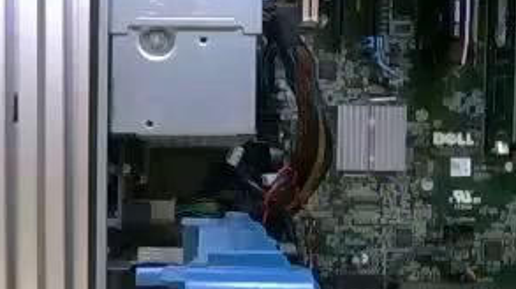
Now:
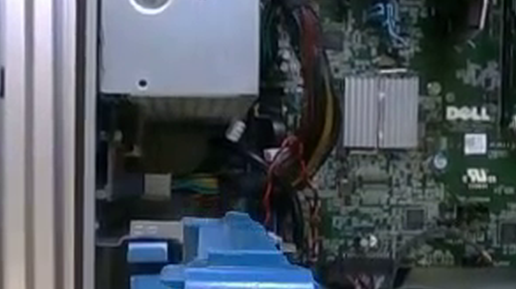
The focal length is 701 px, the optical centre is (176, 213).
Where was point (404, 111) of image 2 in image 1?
[393, 137]
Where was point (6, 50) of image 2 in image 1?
[19, 78]
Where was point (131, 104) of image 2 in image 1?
[139, 140]
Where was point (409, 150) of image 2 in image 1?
[398, 173]
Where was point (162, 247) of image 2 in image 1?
[167, 272]
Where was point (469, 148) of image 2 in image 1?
[454, 171]
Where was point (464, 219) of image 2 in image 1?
[449, 238]
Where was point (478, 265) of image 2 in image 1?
[463, 281]
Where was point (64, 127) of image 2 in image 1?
[74, 150]
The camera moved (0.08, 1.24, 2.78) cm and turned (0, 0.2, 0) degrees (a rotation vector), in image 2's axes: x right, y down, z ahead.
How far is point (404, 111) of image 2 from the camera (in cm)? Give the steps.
In image 1: (393, 137)
Lens distortion: small
Without the rotation = (393, 137) rotated by (0, -0.2, 0) degrees = (390, 137)
Disparity in y = 137 - 111 = 26 px
Pixels from centre = 137 - 213 = -76 px
Depth = (focal length * move down - pixels from centre * move ahead) / disparity = (701 * 1.24 - (-76) * 2.78) / 26 = (869.24 - (-211.28)) / 26 = 1080.52 / 26 = 41.6 cm
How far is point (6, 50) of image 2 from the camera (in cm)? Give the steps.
In image 1: (19, 78)
Lens distortion: small
Without the rotation = (19, 78) rotated by (0, -0.2, 0) degrees = (16, 78)
Disparity in y = 78 - 50 = 28 px
Pixels from centre = 78 - 213 = -135 px
Depth = (focal length * move down - pixels from centre * move ahead) / disparity = (701 * 1.24 - (-135) * 2.78) / 28 = (869.24 - (-375.3)) / 28 = 1244.54 / 28 = 44.4 cm
